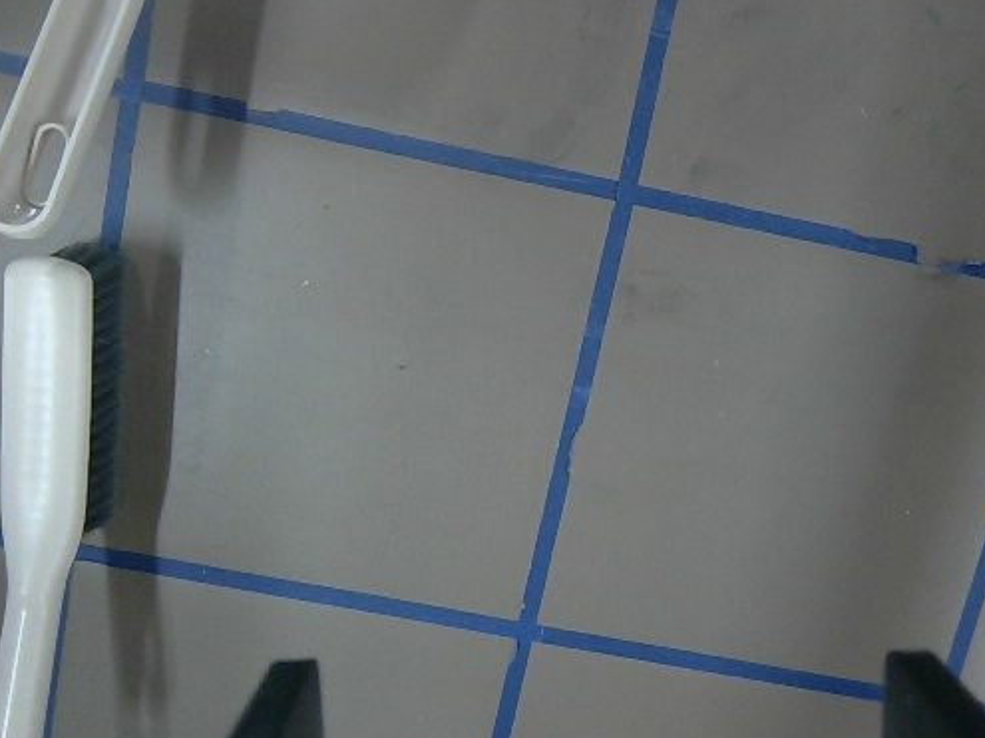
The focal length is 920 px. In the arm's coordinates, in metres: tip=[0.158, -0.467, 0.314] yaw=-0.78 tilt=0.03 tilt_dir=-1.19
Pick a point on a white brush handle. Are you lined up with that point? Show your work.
White brush handle: at (46, 343)
Spot straight below the gripper: (537, 391)
Gap right in the image ≈ -0.218 m
Gap up in the image ≈ 0.037 m
Image right, in the arm's axes = (cos(yaw), sin(yaw)) = (cos(-0.78), sin(-0.78)) = (0.711, -0.703)
Image up, in the arm's axes = (-sin(yaw), cos(yaw)) = (0.703, 0.711)
Move = gap right * image right + gap up * image up = -0.218 * (0.711, -0.703) + 0.037 * (0.703, 0.711) = (-0.129, 0.180) m
Goal = tip + move = (0.158, -0.467) + (-0.129, 0.180) = (0.029, -0.287) m
Length of the move = sqrt((-0.129)^2 + 0.180^2) = 0.221 m
Lined up (within 0.02 m)? 0.221 >= 0.02, so no
